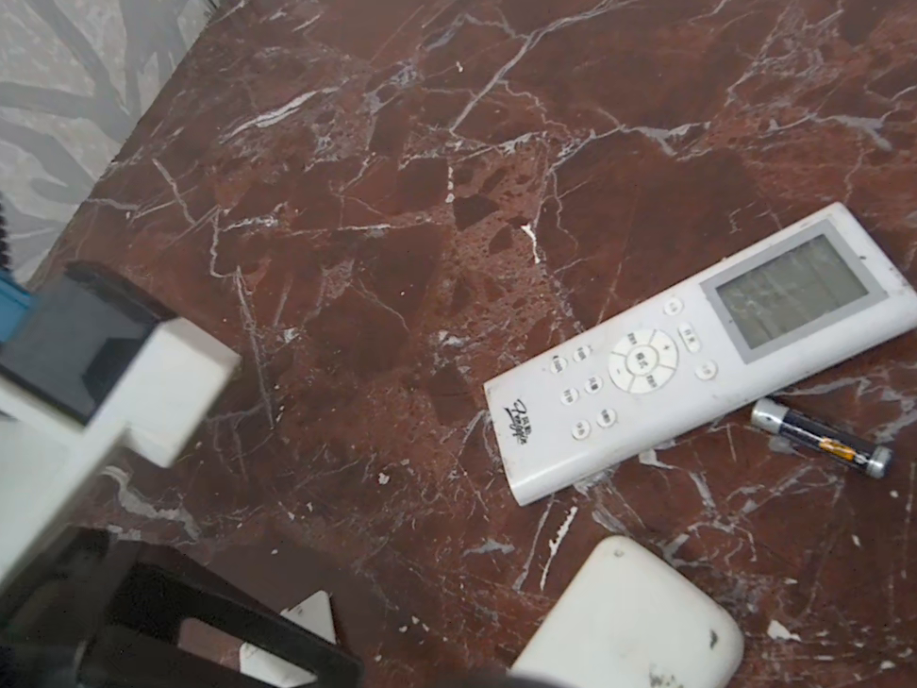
If you swept your gaze across the photo from one side edge to the other, which edge, left or right, should you start from to reach the white remote control as late as possible?
left
Starting from the centre of the picture, which direction leads away from the white remote control, left or right?
left
